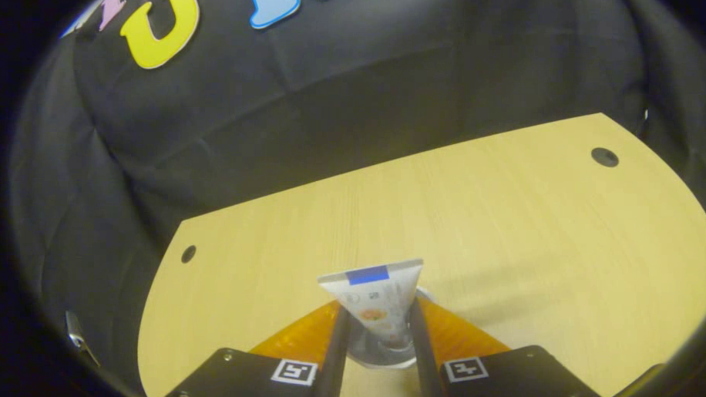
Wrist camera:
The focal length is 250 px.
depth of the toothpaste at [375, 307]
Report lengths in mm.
112 mm.
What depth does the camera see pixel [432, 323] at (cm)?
10.3 cm, roughly.
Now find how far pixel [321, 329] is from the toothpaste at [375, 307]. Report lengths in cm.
Roughly 3.0 cm.
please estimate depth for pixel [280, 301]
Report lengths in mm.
Estimated at 278 mm.
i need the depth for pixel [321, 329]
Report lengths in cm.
That's 10.5 cm.
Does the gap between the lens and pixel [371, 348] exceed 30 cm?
No
